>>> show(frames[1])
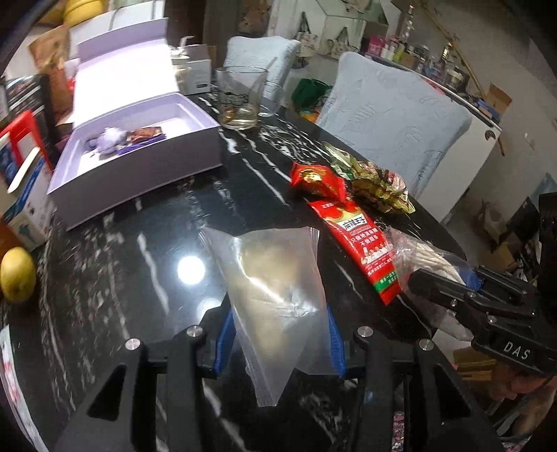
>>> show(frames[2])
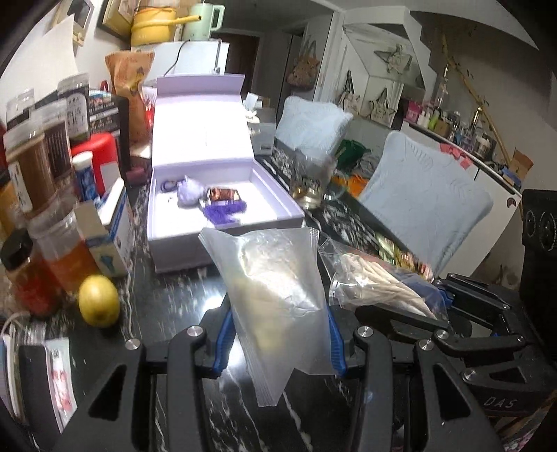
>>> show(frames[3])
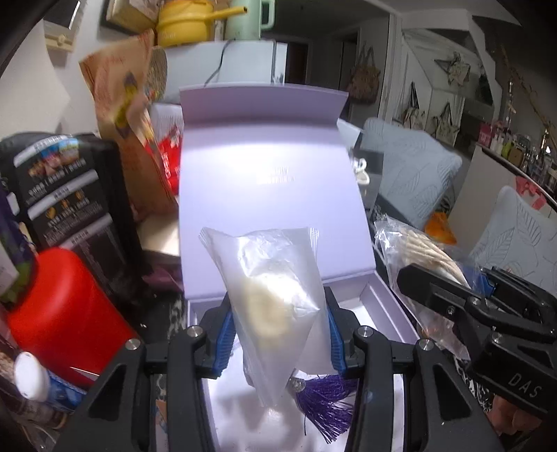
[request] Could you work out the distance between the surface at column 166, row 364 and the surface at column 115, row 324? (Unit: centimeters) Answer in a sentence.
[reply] The Euclidean distance from the surface at column 166, row 364 to the surface at column 115, row 324 measures 12.6 cm.
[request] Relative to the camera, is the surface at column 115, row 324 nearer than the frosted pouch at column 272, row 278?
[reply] No
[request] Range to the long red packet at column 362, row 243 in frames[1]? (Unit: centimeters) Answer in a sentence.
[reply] The distance between the lens and the long red packet at column 362, row 243 in frames[1] is 20.0 cm.
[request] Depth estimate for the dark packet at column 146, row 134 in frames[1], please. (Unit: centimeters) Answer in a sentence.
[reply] The image puts the dark packet at column 146, row 134 in frames[1] at a depth of 28.5 cm.
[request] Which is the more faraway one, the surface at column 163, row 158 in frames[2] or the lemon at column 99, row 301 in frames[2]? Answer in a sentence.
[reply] Of the surface at column 163, row 158 in frames[2] and the lemon at column 99, row 301 in frames[2], the one with the larger depth is the surface at column 163, row 158 in frames[2].
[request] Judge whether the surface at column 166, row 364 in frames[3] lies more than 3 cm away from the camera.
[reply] Yes
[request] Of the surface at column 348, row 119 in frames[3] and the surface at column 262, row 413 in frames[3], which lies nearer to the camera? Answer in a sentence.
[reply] Of the surface at column 262, row 413 in frames[3] and the surface at column 348, row 119 in frames[3], the one nearer the lens is the surface at column 262, row 413 in frames[3].
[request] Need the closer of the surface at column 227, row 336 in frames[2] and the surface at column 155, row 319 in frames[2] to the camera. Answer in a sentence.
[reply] Of the two, the surface at column 227, row 336 in frames[2] and the surface at column 155, row 319 in frames[2], the one nearest the camera is the surface at column 227, row 336 in frames[2].
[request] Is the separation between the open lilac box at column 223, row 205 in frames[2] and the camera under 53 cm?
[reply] Yes
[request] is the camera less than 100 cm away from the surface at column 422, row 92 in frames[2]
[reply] No
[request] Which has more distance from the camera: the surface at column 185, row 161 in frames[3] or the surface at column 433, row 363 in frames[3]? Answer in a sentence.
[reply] For the surface at column 433, row 363 in frames[3] versus the surface at column 185, row 161 in frames[3], the deeper object is the surface at column 185, row 161 in frames[3].
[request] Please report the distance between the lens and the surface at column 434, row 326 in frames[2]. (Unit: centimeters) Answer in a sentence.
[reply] Along the camera's viewing axis, the surface at column 434, row 326 in frames[2] is 7.9 cm out.
